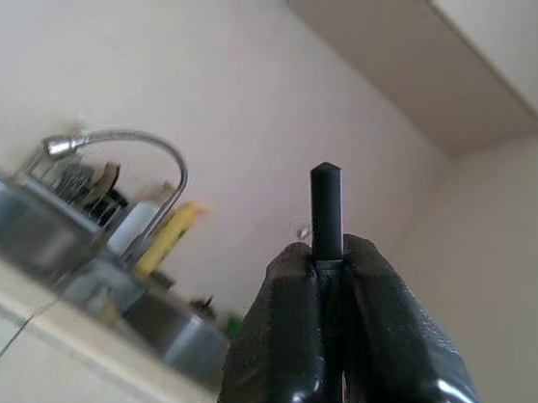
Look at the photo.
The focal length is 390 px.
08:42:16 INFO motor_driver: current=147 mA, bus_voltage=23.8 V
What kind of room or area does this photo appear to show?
It shows a kitchen area with a metal sink set into a counter against a plain wall.
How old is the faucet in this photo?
The photo can't show the faucet's age, so I can't tell.
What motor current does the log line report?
147 mA
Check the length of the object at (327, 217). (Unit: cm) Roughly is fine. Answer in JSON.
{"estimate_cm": 2}
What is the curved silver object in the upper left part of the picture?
A kitchen faucet
